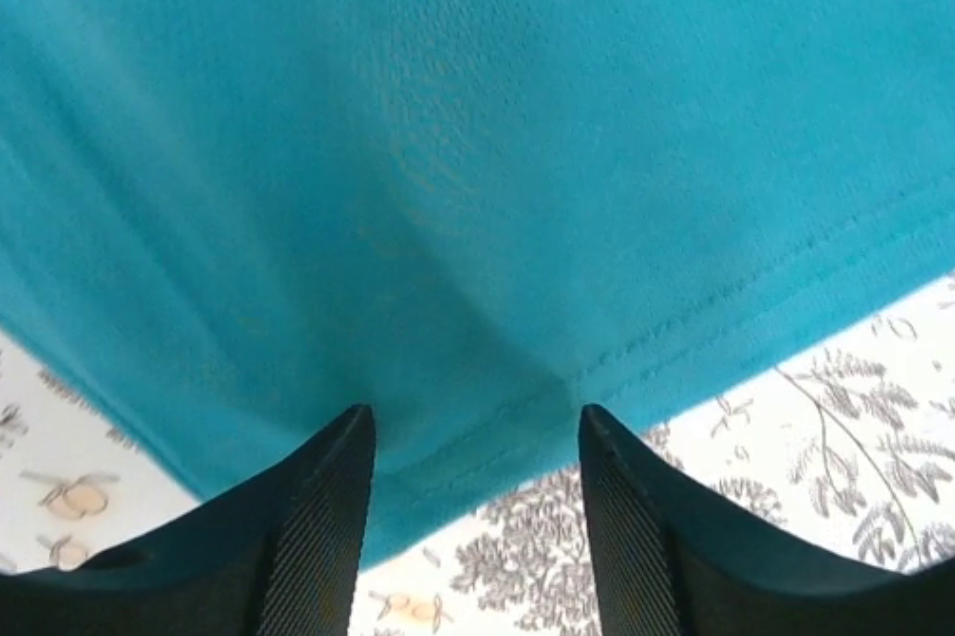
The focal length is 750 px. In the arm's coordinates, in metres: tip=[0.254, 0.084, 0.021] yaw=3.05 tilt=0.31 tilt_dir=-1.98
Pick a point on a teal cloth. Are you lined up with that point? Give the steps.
Teal cloth: pixel (473, 147)
Spot straight below the gripper: (470, 394)
Gap right in the image ≈ 0.001 m
Gap up in the image ≈ 0.053 m
Image right, in the arm's axes = (cos(yaw), sin(yaw)) = (cos(3.05), sin(3.05)) = (-0.996, 0.091)
Image up, in the arm's axes = (-sin(yaw), cos(yaw)) = (-0.091, -0.996)
Move = gap right × image right + gap up × image up = 0.001 × (-0.996, 0.091) + 0.053 × (-0.091, -0.996) = (-0.006, -0.053) m
Goal = tip + move = (0.254, 0.084) + (-0.006, -0.053) = (0.248, 0.031) m
Length of the move = √((-0.006)² + (-0.053)²) = 0.053 m
Lined up (within 0.02 m)? 0.053 ≥ 0.02, so no
